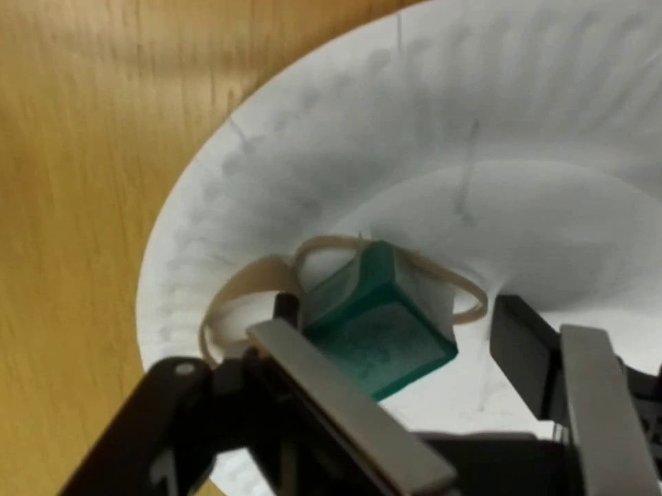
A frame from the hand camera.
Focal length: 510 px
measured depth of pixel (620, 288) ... 16cm.
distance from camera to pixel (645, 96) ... 13cm.
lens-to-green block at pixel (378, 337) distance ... 14cm.
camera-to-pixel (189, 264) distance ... 16cm.
